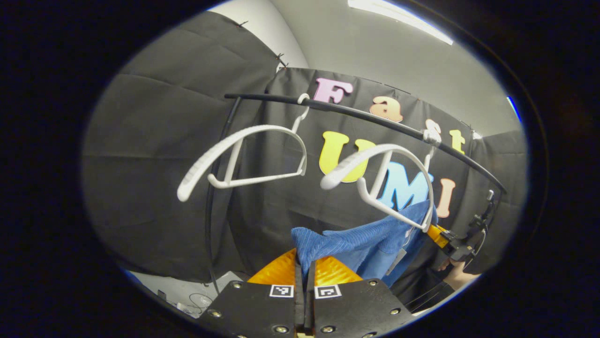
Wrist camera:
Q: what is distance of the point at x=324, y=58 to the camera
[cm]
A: Somewhere near 185.4 centimeters.
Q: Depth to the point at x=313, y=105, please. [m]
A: 0.263 meters.
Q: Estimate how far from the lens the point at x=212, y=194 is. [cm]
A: It's roughly 37.4 centimeters from the lens.
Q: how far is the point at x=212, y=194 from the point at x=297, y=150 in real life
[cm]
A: I get 64.9 centimeters.
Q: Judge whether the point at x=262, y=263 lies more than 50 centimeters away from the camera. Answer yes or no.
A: yes
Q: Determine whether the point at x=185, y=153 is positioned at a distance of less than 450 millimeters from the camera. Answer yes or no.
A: no
